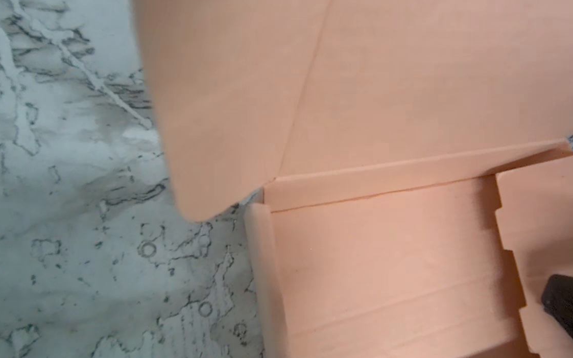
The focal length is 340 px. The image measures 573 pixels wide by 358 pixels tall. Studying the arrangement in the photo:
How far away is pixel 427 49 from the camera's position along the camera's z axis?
68 mm

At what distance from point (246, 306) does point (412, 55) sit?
10.7 centimetres

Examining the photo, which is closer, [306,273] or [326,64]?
[326,64]

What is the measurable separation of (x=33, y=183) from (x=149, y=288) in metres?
0.053

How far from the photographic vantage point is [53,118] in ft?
0.430

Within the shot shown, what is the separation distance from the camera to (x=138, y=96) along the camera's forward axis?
0.463 feet

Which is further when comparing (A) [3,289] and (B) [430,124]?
(A) [3,289]

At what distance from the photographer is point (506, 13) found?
0.065 metres

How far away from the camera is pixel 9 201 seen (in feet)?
0.402

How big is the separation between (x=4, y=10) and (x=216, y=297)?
0.127 m

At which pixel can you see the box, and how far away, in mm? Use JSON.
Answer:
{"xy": [384, 280], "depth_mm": 151}

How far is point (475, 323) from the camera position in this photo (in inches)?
6.35

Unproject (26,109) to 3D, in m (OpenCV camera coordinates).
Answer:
(-0.093, -0.023, 0.129)

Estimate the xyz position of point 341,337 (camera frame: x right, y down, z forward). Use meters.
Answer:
(0.024, 0.063, 0.141)

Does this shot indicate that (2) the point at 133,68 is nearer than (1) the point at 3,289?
No

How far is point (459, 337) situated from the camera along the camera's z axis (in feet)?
0.516

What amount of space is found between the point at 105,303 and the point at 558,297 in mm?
182

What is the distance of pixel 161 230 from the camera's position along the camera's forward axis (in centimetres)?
13.4
